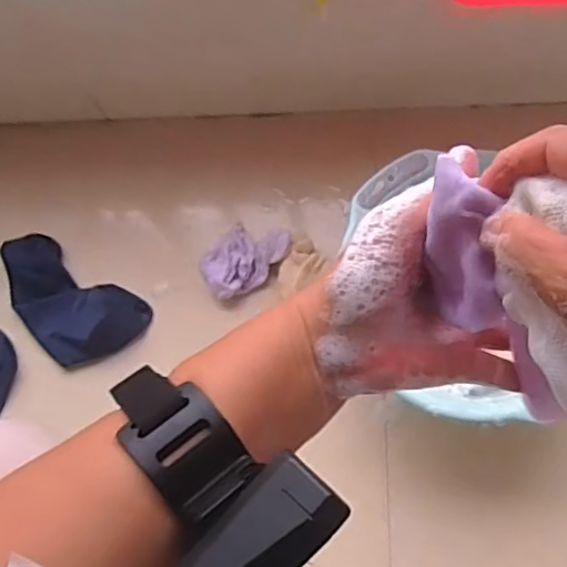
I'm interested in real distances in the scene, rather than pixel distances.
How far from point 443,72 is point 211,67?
0.930ft

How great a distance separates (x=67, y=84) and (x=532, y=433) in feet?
2.187

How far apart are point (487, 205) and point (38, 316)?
1.979ft

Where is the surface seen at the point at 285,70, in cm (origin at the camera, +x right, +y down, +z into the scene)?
(0.7, -25.9, 77.6)

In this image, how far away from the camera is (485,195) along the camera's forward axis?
0.261 meters

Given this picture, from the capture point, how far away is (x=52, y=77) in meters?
0.787

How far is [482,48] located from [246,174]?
380 millimetres

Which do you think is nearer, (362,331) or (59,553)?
(59,553)

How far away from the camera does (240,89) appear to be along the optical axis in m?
0.792

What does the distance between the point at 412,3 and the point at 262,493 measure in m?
0.638

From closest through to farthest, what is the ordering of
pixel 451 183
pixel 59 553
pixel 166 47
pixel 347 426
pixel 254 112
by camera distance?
1. pixel 59 553
2. pixel 451 183
3. pixel 347 426
4. pixel 166 47
5. pixel 254 112

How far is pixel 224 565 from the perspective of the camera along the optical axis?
22.6cm

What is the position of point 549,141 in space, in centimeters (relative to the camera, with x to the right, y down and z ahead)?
(10.6, -5.7, 23.6)

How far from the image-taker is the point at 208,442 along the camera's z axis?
0.819ft

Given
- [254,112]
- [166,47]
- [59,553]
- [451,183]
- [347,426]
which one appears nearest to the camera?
[59,553]

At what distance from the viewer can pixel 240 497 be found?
24.0cm

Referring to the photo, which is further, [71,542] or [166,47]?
[166,47]

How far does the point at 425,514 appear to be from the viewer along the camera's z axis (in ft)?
2.055

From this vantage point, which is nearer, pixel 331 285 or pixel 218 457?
pixel 218 457

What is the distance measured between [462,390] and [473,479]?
0.327 ft

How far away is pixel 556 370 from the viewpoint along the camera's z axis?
8.91 inches

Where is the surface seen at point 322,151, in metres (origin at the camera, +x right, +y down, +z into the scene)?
(0.061, -0.194, 0.924)

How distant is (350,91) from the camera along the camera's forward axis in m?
0.805
